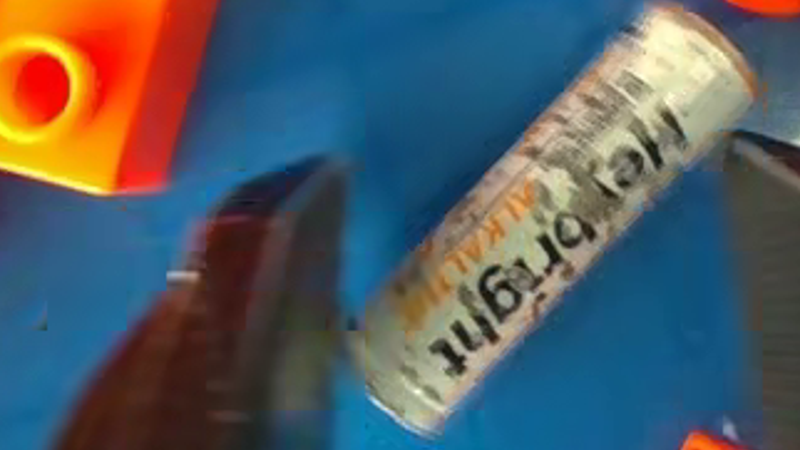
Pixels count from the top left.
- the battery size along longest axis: 47 mm
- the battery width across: 13 mm
